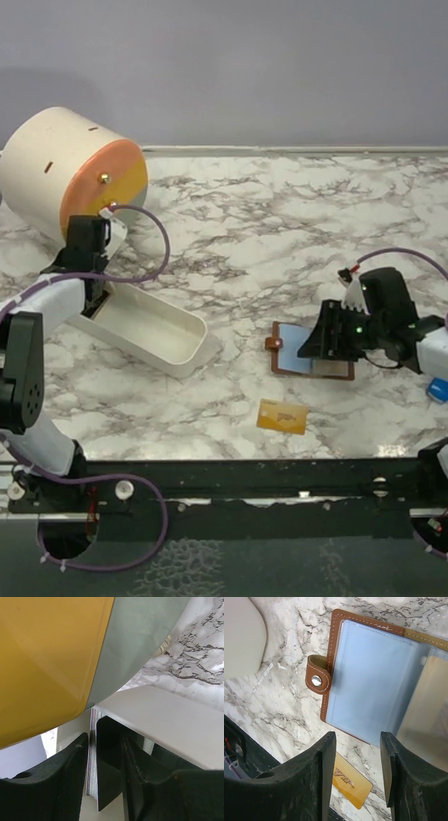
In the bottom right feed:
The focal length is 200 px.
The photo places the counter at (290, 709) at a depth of 28.6 centimetres.
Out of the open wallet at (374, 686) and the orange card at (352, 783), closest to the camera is the open wallet.
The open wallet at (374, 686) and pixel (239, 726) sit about 37.3 centimetres from each other.
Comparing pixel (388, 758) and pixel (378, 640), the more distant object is pixel (378, 640).
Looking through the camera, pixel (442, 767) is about 13.9 centimetres away.
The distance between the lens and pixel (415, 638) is 13.2 centimetres.
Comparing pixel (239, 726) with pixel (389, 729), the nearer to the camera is pixel (389, 729).
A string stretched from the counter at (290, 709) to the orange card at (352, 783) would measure 12.7 centimetres.
